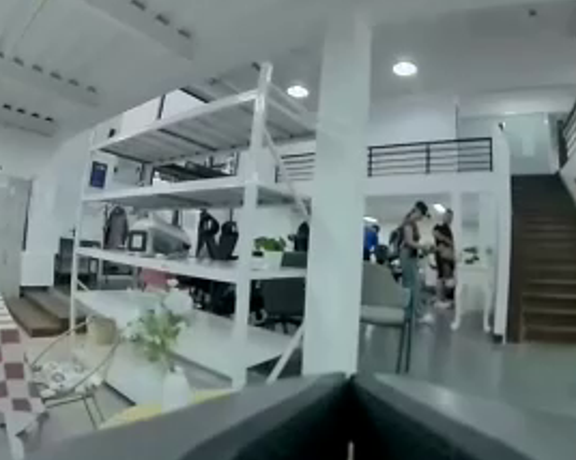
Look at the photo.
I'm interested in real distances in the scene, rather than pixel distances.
Between the spot at pixel (168, 134) and the spot at pixel (59, 44), what's the distance? 1.88 metres
Depth reading at the spot at pixel (61, 319)? 3.37 metres
Guess how far the spot at pixel (168, 134) is from the lens. 2.15 metres
Can you see whether the spot at pixel (461, 351) or the spot at pixel (506, 108) is farther from the camera? the spot at pixel (506, 108)
The spot at pixel (297, 7) and the spot at pixel (151, 276): which one is nearer to the camera? the spot at pixel (297, 7)
Please report the distance between the lens and the spot at pixel (59, 44). 2.62 metres
How far apart are the spot at pixel (461, 351) and the spot at pixel (151, 276) in real space, point to point? 3.76 metres
Please give distance of the spot at pixel (506, 108) from the spot at pixel (61, 319). 8.64 metres
